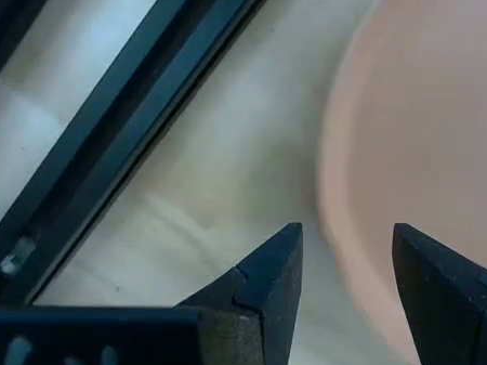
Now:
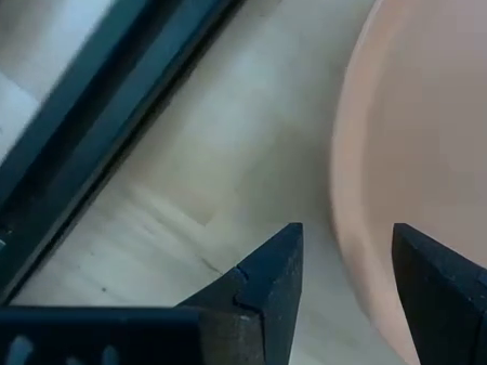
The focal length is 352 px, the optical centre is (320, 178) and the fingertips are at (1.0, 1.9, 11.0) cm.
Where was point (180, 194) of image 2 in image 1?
[187, 200]
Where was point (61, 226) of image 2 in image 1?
[82, 231]
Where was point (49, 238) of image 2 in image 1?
[72, 242]
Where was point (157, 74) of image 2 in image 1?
[169, 95]
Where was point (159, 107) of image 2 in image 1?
[168, 123]
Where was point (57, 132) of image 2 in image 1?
[82, 149]
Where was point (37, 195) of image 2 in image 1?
[62, 204]
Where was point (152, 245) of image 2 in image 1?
[161, 247]
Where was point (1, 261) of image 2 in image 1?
[30, 263]
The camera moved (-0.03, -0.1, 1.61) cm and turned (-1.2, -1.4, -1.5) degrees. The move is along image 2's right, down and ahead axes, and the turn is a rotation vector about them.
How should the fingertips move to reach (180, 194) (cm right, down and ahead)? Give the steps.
Match in image 1: (187, 200)
Lens distortion: small
Corrected for the turn = (187, 200) rotated by (1.2, 1.4, 1.5) degrees = (196, 189)
Disparity in x = 196 - 180 = 16 px
Pixels from centre = 196 - 320 = -124 px
Depth = (focal length * move right - pixels from centre * move ahead) / disparity = (352 * (-0.03) - (-124) * 1.61) / 16 = (-10.56 - (-199.64)) / 16 = 189.08 / 16 = 11.8 cm
Right of the camera = (x - centre x) * depth / focal length = (180 - 320) * 11.8 / 352 = -4.7 cm
Down from the camera = (y - centre y) * depth / focal length = (194 - 178) * 11.8 / 352 = 0.5 cm
From the fingertips = (right, down, depth) - fingertips = (-4.7, 0.5, 11.8) - (1.0, 1.9, 11.0) = (-5.7, -1.4, 0.8) cm
If I closed now, would that point be between the fingertips? no
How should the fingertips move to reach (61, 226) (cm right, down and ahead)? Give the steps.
Match in image 1: (82, 231)
Lens distortion: small
Corrected for the turn = (82, 231) rotated by (1.2, 1.4, 1.5) degrees = (94, 217)
Disparity in x = 94 - 61 = 33 px
Pixels from centre = 94 - 320 = -226 px
Depth = (focal length * move right - pixels from centre * move ahead) / disparity = (352 * (-0.03) - (-226) * 1.61) / 33 = (-10.56 - (-363.86)) / 33 = 353.3 / 33 = 10.7 cm
Right of the camera = (x - centre x) * depth / focal length = (61 - 320) * 10.7 / 352 = -7.9 cm
Down from the camera = (y - centre y) * depth / focal length = (226 - 178) * 10.7 / 352 = 1.5 cm
From the fingertips = (right, down, depth) - fingertips = (-7.9, 1.5, 10.7) - (1.0, 1.9, 11.0) = (-8.9, -0.4, -0.3) cm
If I closed now, would that point be between the fingertips? no
